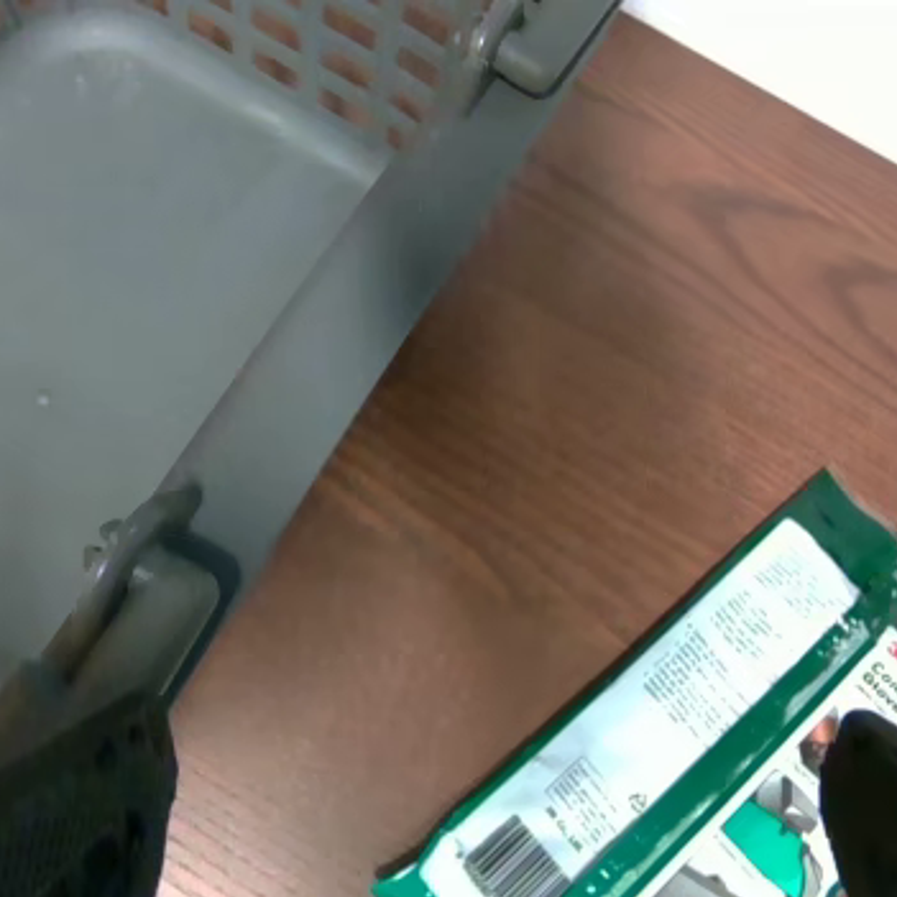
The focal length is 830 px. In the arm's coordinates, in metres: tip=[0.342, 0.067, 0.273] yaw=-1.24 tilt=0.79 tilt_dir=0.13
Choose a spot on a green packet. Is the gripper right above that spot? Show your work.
Green packet: pixel (647, 816)
Where the gripper would land: (353, 736)
Gap right in the picture ≈ 0.126 m
Gap up in the picture ≈ -0.031 m
Picture right, in the arm's axes = (cos(yaw), sin(yaw)) = (cos(-1.24), sin(-1.24)) = (0.325, -0.946)
Picture up, in the arm's axes = (-sin(yaw), cos(yaw)) = (0.946, 0.325)
Move = gap right × picture right + gap up × picture up = 0.126 × (0.325, -0.946) + (-0.031) × (0.946, 0.325) = (0.012, -0.129) m
New position = tip + move = (0.342, 0.067) + (0.012, -0.129) = (0.354, -0.062) m
Length of the move = √(0.012² + (-0.129)²) = 0.130 m
Lined up (within 0.02 m)? 0.130 ≥ 0.02, so no
